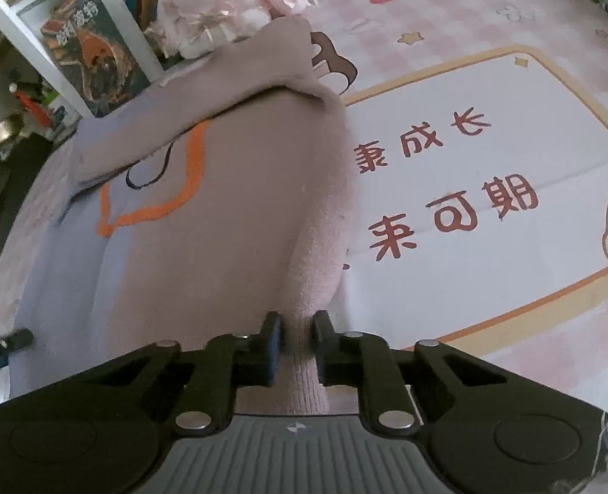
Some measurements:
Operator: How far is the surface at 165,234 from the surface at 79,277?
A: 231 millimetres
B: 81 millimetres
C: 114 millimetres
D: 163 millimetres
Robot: C
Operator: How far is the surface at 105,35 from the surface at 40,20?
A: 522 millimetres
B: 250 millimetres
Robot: B
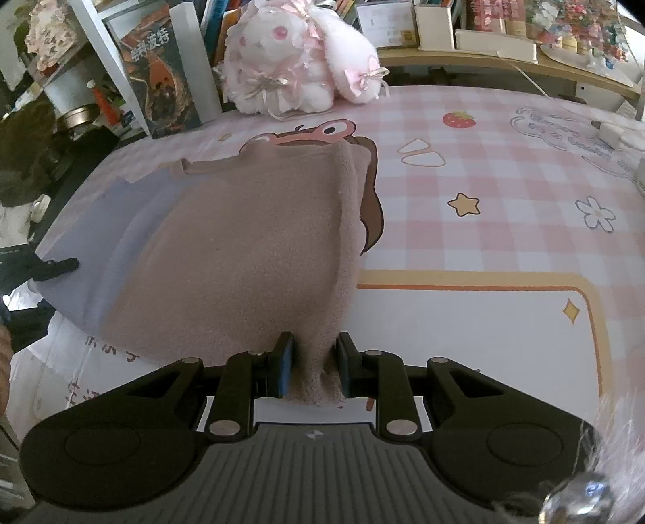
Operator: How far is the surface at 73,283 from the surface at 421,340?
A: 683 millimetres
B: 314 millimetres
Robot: B
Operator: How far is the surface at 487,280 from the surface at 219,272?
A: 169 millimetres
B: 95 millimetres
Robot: A
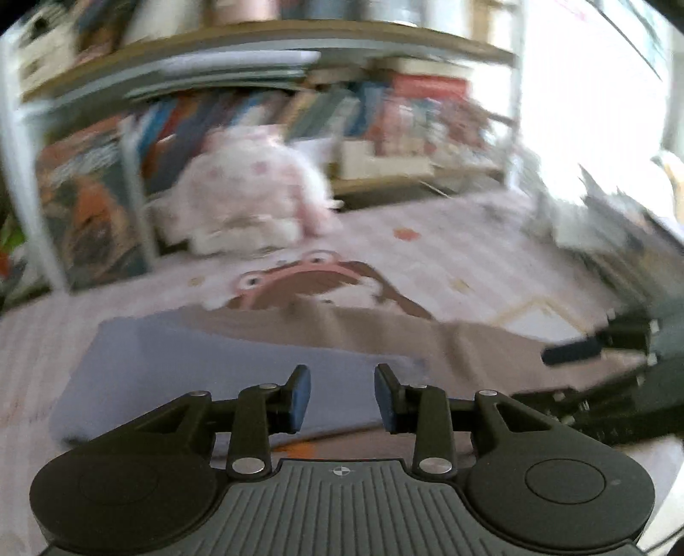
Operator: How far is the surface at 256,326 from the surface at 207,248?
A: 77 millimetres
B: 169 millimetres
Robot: B
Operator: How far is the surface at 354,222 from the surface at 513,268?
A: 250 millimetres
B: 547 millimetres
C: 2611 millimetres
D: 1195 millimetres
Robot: A
